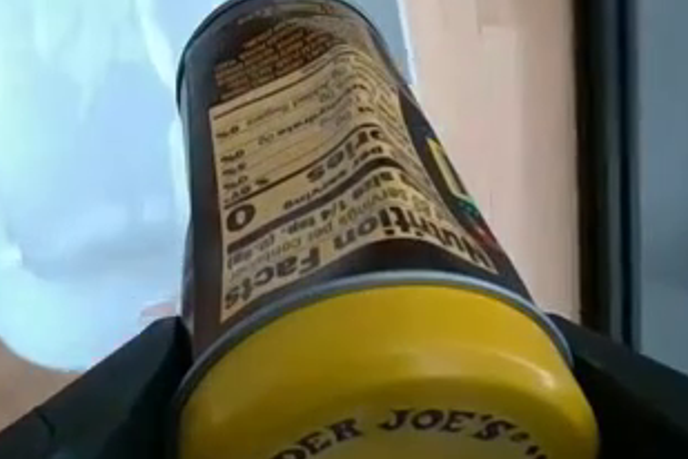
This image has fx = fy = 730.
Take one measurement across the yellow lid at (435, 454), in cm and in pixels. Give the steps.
Actual span ≈ 4.4 cm
Endpoints: (179, 454), (593, 454)
Span in pixels = 593 − 179 = 414 px
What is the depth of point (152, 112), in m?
0.27
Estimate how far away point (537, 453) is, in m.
0.07
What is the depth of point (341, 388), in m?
0.07
